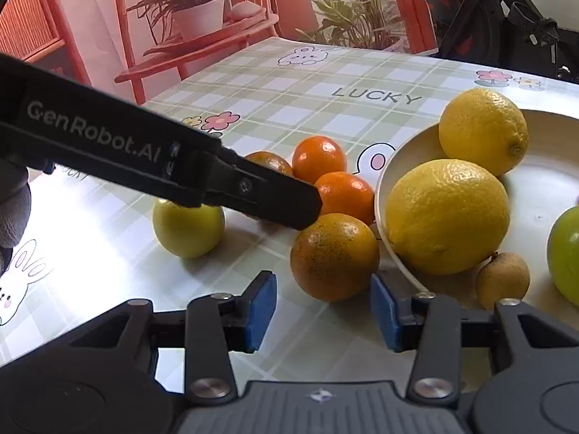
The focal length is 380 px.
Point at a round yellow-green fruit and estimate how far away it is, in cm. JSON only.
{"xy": [448, 209], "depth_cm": 15.4}
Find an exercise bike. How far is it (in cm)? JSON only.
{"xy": [485, 18], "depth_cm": 98.4}
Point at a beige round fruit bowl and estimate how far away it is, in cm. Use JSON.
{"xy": [545, 186], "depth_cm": 21.6}
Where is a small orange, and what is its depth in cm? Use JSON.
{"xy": [343, 193], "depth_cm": 20.8}
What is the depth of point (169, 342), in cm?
8.2
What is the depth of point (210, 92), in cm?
44.8
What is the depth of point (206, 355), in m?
0.066
